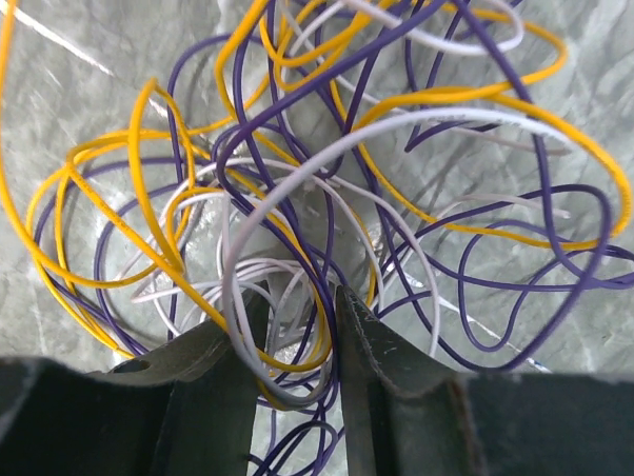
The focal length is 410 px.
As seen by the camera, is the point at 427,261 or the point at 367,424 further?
the point at 427,261

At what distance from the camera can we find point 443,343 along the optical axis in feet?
0.550

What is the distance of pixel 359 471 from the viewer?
0.266 ft

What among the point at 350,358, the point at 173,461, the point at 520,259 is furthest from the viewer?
the point at 520,259

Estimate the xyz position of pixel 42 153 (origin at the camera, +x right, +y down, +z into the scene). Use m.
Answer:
(-0.097, -0.030, 0.145)

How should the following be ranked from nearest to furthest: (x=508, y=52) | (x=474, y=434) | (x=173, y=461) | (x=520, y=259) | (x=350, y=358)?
(x=474, y=434) < (x=173, y=461) < (x=350, y=358) < (x=508, y=52) < (x=520, y=259)

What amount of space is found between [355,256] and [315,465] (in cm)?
9.0

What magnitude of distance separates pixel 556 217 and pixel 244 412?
0.434ft

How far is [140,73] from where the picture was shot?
0.138 m

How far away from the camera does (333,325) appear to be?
0.143 meters

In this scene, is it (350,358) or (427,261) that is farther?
(427,261)

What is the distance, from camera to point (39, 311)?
16.2 centimetres

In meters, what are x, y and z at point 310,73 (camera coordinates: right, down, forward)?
(-0.002, -0.054, 0.136)

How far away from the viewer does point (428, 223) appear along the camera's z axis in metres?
0.156

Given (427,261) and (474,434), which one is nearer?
(474,434)

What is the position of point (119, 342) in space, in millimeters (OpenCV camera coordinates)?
(-81, 43, 167)

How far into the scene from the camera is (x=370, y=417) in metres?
0.063

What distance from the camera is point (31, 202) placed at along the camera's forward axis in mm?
150

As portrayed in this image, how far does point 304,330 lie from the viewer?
162mm

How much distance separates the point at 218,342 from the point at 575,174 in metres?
0.141

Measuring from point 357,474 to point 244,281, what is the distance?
7.7cm

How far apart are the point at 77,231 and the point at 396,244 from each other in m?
0.120

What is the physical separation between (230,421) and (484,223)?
0.115 meters
